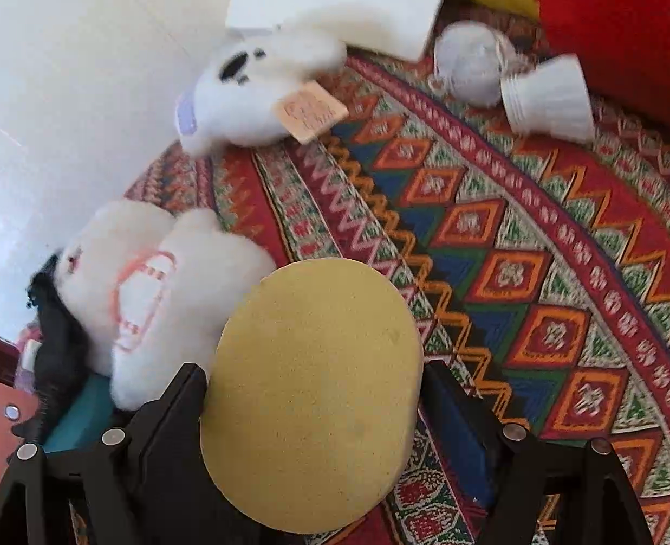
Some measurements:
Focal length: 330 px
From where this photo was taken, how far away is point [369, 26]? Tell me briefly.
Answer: Estimated at 295 mm.
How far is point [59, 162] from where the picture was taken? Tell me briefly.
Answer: Depth: 449 mm.
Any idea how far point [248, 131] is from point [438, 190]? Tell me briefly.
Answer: Just about 171 mm.
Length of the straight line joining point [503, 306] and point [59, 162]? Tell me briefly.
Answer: 709 mm or so.
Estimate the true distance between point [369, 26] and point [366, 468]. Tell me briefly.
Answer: approx 390 mm
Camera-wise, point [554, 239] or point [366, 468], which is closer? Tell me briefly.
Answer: Point [366, 468], it seems.
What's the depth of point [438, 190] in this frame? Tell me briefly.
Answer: Depth: 196 mm.
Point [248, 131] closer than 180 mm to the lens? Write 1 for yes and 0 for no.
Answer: 0
